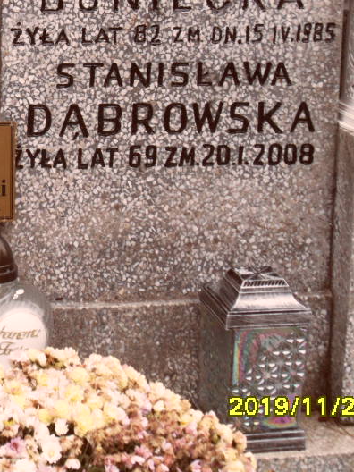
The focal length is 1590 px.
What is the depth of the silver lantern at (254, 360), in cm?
241.6
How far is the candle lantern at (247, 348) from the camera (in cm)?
241.6
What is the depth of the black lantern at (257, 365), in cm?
241.6
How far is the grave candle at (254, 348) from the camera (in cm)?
241.6
